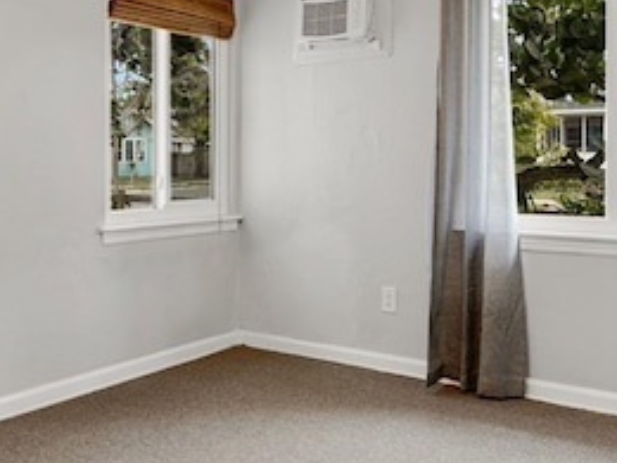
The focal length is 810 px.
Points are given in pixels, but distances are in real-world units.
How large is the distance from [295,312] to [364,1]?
5.48 feet

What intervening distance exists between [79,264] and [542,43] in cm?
231

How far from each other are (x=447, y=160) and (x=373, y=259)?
696mm

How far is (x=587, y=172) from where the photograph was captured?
11.5ft

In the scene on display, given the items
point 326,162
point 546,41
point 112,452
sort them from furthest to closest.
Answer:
point 326,162 > point 546,41 > point 112,452

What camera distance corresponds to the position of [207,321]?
441cm

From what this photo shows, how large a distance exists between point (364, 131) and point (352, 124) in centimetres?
8

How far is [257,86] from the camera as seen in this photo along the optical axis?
4.45 m

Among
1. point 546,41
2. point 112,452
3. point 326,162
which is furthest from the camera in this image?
point 326,162

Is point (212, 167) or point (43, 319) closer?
point (43, 319)

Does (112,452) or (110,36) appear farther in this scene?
(110,36)

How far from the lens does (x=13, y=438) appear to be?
10.5ft

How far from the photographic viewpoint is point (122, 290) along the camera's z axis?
12.8 feet

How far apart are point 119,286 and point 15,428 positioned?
829 mm

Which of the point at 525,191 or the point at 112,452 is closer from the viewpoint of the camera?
the point at 112,452

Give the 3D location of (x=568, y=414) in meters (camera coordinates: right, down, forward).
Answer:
(1.07, 0.74, 3.39)

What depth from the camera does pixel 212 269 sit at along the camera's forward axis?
441 centimetres

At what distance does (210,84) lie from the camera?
14.5ft

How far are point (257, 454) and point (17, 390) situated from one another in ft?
3.75

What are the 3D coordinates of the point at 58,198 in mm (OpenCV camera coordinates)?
(-1093, -154, 3595)

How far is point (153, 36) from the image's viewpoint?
13.4 ft

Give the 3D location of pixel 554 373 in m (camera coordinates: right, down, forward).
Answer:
(1.06, 0.61, 3.54)

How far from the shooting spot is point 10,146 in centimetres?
338
